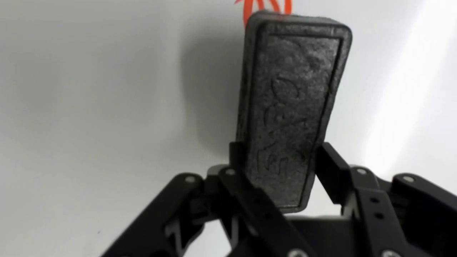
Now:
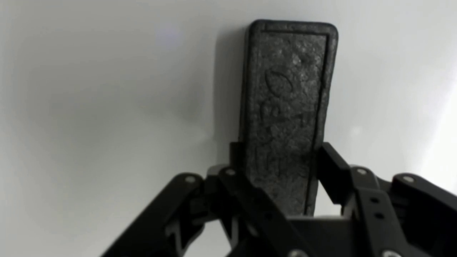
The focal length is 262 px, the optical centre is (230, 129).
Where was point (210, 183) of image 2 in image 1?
on the gripper
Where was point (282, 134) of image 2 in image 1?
moved
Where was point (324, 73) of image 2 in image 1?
moved
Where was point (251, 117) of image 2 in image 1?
moved
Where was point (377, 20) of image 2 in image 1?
out of view
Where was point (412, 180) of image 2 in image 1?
on the gripper
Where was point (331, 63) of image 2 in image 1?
moved
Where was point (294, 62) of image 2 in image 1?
moved
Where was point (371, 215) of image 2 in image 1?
on the gripper
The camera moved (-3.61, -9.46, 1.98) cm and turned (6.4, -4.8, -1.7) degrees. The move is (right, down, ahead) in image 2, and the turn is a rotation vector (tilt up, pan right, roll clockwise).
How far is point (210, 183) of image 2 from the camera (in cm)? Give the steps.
Same point in image 1: it moves with the camera, so can't triangulate
Estimated depth: about 12.3 cm
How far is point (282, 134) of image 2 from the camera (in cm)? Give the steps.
Same point in image 1: it moved, so can't triangulate
Estimated depth: about 15.2 cm
